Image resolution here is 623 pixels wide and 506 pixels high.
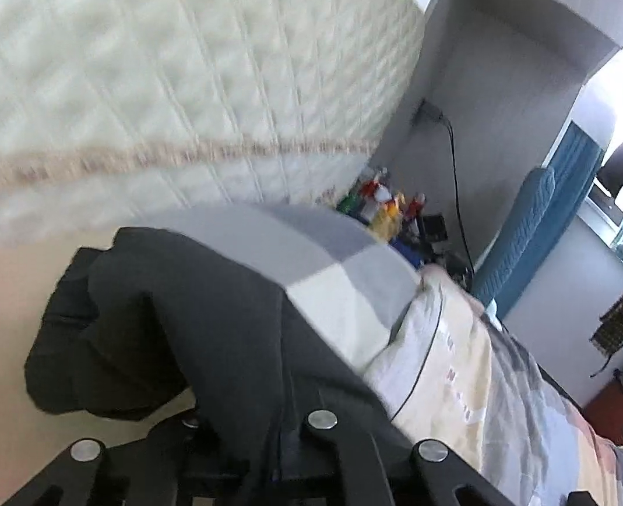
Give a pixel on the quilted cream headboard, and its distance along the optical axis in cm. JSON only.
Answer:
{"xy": [56, 65], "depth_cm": 16.7}

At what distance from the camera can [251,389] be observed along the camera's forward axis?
83 millimetres

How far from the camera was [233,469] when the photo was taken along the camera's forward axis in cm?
6.8

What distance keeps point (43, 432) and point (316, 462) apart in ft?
0.514

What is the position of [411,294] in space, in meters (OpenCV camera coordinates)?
(0.127, 0.052, 0.437)

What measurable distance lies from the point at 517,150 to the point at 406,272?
0.782 metres

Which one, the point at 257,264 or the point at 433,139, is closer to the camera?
the point at 257,264

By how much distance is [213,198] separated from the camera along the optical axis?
0.395 metres

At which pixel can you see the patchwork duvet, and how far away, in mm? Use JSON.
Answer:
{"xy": [522, 396], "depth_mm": 506}

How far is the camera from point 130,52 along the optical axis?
0.209m

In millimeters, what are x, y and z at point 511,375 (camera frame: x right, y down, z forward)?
(368, 213, 546)

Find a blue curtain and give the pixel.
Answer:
[546, 216]

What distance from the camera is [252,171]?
1.413 feet

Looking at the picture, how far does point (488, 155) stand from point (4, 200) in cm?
115.6

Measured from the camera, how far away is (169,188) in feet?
1.072

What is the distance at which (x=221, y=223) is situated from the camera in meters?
0.344

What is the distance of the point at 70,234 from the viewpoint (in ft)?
0.735

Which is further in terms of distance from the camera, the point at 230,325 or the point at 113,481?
the point at 230,325

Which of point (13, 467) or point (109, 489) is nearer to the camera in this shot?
point (109, 489)

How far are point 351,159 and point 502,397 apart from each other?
1.673ft
